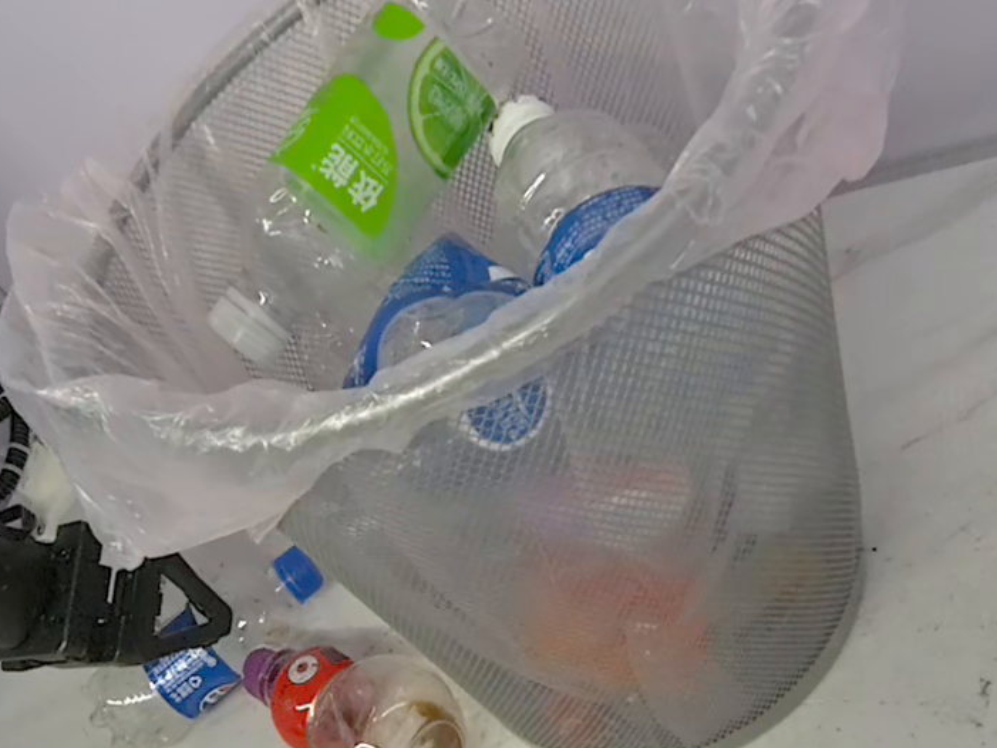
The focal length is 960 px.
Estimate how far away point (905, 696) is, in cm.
41.3
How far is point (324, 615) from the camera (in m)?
0.61
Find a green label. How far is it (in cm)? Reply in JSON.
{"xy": [334, 152], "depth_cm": 37.2}
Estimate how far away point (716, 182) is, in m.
0.22
